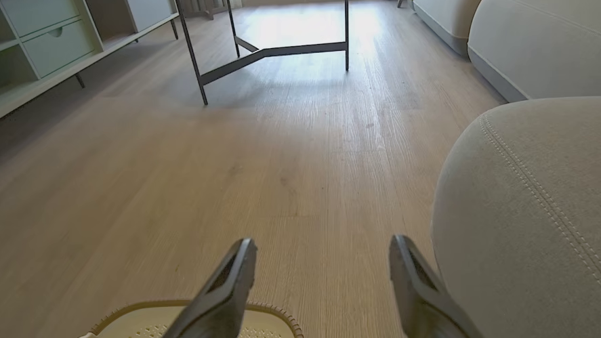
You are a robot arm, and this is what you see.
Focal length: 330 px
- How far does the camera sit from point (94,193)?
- Approx. 1024 mm.
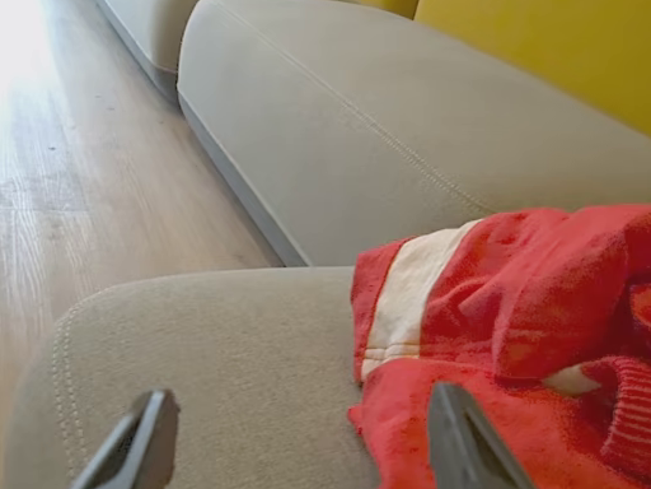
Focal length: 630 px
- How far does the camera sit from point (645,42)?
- Approx. 1066 mm.
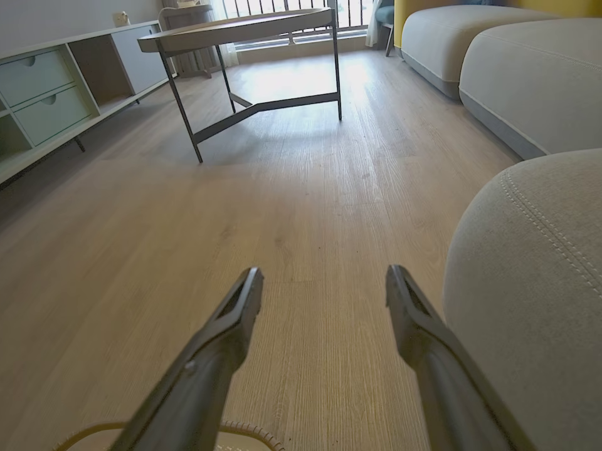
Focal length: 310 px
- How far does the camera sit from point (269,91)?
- Approx. 2171 mm.
